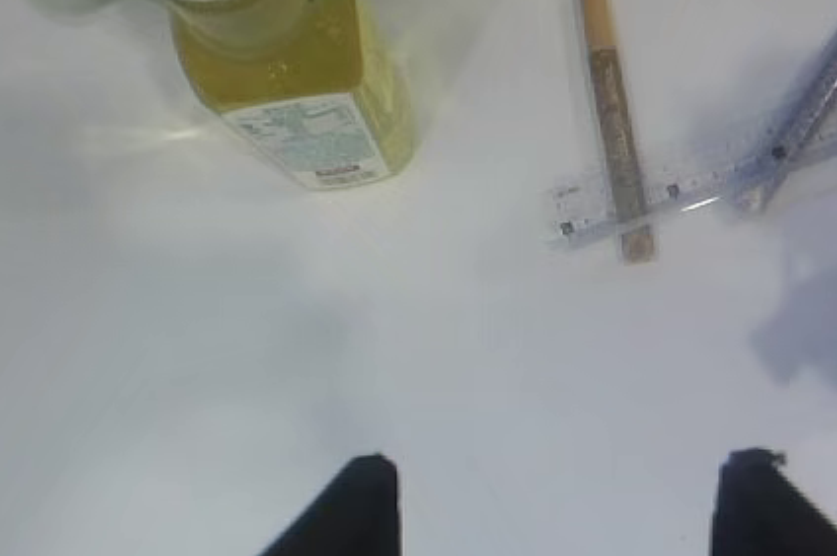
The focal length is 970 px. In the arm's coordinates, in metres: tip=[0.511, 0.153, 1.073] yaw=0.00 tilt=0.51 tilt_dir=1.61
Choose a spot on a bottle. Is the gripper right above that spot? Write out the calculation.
Bottle: at (281, 52)
Where the gripper would land: (561, 435)
Error right in the picture ≈ -0.086 m
Error up in the picture ≈ 0.120 m
Picture right, in the arm's axes = (cos(yaw), sin(yaw)) = (cos(0.00), sin(0.00)) = (1.000, 0.000)
Picture up, in the arm's axes = (-sin(yaw), cos(yaw)) = (0.000, 1.000)
Move = error right * picture right + error up * picture up = -0.086 * (1.000, 0.000) + 0.120 * (0.000, 1.000) = (-0.086, 0.120) m
Goal = tip + move = (0.511, 0.153) + (-0.086, 0.120) = (0.425, 0.273) m
Distance to move = sqrt((-0.086)^2 + 0.120^2) = 0.148 m
Lined up (within 0.02 m)? 0.148 >= 0.02, so no
